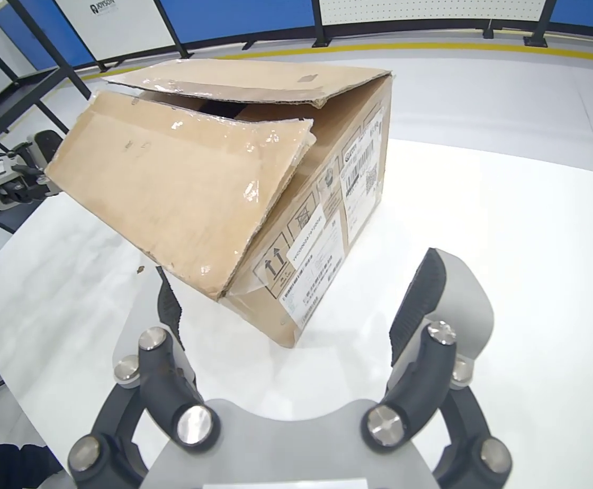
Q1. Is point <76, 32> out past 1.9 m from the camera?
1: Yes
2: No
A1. 1: Yes

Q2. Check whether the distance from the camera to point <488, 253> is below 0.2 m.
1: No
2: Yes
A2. 1: No

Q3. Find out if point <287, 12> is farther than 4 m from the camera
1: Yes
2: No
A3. 2: No

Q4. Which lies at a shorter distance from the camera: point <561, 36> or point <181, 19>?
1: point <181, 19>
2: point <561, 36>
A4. 2: point <561, 36>

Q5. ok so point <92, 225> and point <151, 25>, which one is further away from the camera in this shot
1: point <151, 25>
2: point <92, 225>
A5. 1: point <151, 25>

